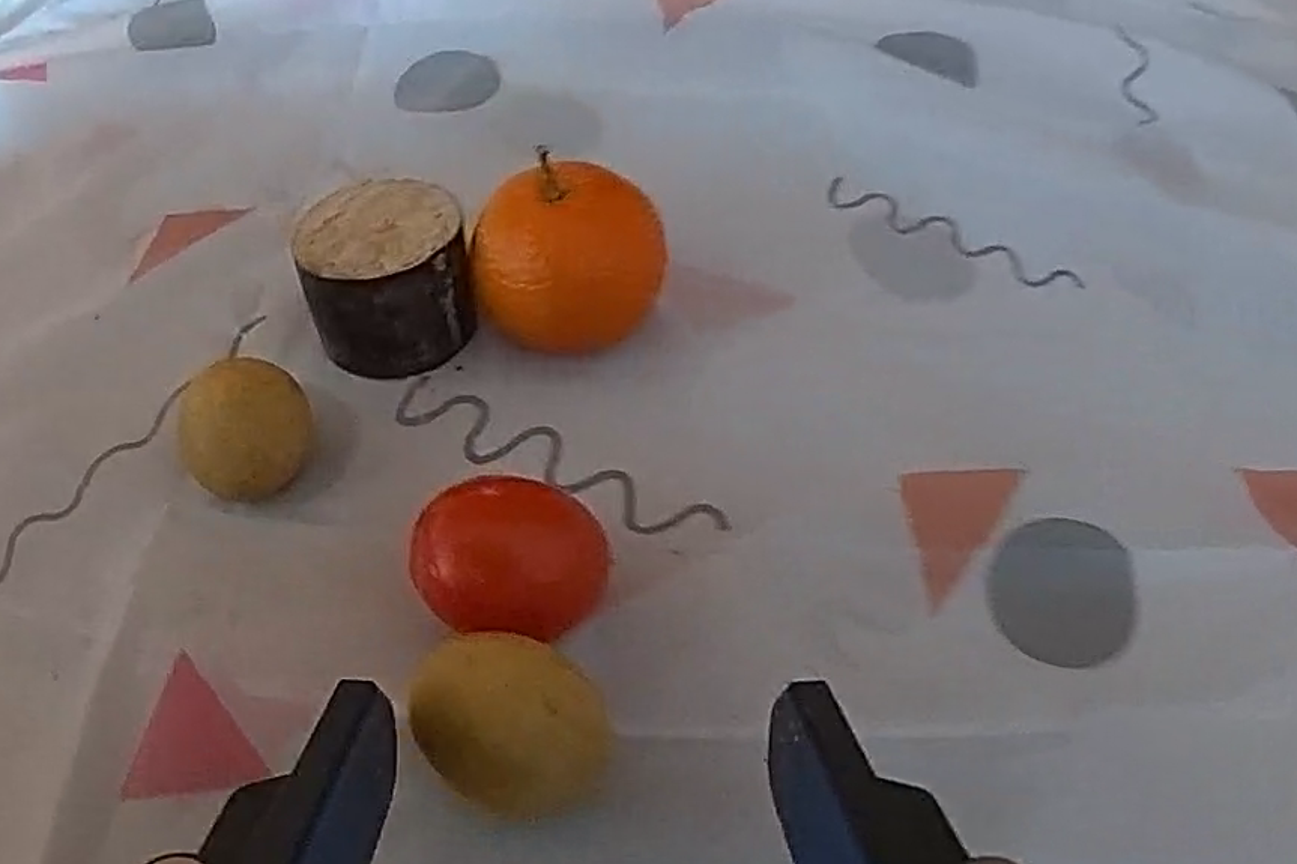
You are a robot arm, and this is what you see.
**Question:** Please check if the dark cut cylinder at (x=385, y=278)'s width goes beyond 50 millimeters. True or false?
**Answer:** False

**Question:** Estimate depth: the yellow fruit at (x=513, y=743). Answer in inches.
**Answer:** 4.7 inches

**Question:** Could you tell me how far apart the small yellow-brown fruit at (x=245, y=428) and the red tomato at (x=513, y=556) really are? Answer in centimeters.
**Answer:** 5.7 centimeters

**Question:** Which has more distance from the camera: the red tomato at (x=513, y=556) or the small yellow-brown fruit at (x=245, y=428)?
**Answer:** The small yellow-brown fruit

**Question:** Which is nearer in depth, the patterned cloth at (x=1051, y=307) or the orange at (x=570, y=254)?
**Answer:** The orange

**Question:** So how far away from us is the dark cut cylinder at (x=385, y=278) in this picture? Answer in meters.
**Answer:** 0.169 meters

